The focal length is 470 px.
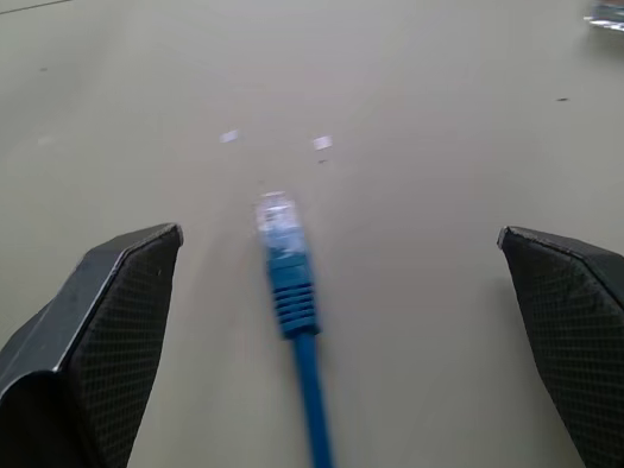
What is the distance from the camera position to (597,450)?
69mm

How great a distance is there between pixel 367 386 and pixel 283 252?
0.117 ft

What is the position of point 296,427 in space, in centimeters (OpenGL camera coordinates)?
(-0.3, -3.9, -9.6)

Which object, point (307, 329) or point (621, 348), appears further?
point (307, 329)

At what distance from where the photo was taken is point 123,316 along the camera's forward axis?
69mm

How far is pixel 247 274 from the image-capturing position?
0.120 m

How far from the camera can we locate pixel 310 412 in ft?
0.300

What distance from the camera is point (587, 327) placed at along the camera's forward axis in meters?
0.071

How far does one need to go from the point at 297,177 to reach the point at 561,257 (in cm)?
7.4

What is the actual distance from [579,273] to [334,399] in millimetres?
52

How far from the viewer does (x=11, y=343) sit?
0.197 ft

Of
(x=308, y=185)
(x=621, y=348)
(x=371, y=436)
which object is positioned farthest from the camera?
(x=308, y=185)

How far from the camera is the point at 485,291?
101mm

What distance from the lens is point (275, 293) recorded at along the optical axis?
10.6 cm

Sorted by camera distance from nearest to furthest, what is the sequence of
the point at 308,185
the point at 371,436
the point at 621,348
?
the point at 621,348
the point at 371,436
the point at 308,185

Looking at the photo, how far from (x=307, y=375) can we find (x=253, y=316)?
23 millimetres

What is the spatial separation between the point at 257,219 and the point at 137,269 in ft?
0.180

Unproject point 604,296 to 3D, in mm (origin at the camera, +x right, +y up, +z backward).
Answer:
(42, -9, -68)

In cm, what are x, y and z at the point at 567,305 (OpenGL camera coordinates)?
(4.1, -1.2, -7.7)

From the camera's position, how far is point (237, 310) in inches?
4.51

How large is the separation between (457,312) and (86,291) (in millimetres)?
72

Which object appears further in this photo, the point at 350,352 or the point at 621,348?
the point at 350,352
